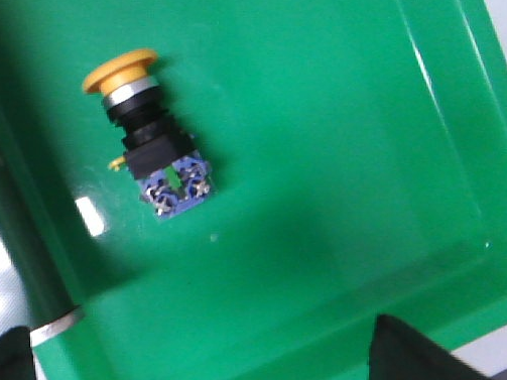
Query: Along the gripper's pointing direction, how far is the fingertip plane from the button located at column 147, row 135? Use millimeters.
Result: 134 mm
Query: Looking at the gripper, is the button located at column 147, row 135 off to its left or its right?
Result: left
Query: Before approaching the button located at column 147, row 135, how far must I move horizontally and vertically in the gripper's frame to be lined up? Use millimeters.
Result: left 26 mm, up 29 mm
